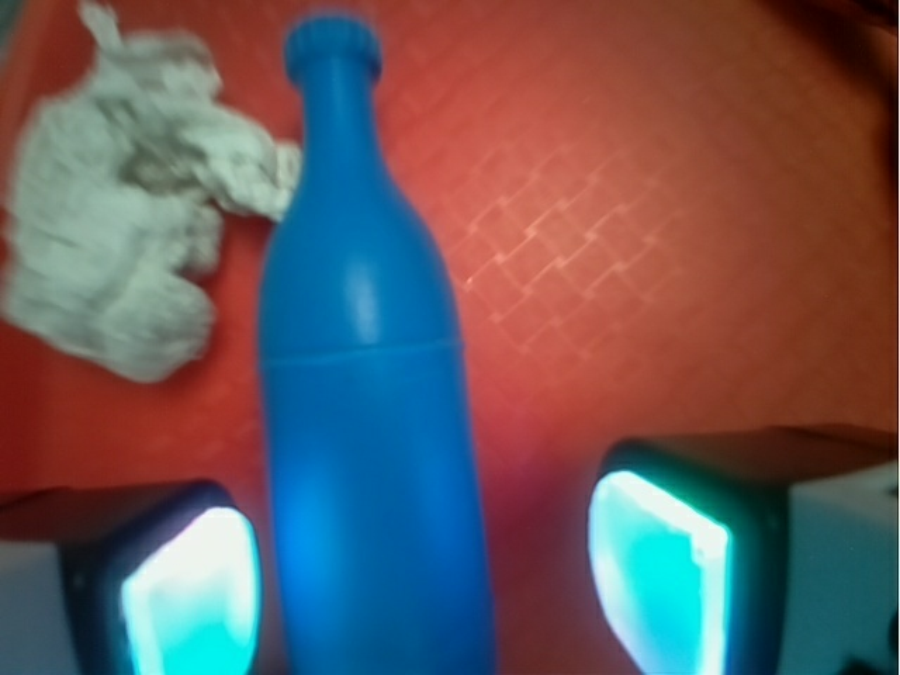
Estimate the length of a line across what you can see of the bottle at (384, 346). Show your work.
Real size ≈ 3.0 cm
Edge pixels: (262, 360), (459, 338)
Size in pixels = sqrt((459 - 262)^2 + (360 - 338)^2) = 198 px
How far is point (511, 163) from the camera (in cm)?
9.5
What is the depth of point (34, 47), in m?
0.095
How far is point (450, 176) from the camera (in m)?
0.095
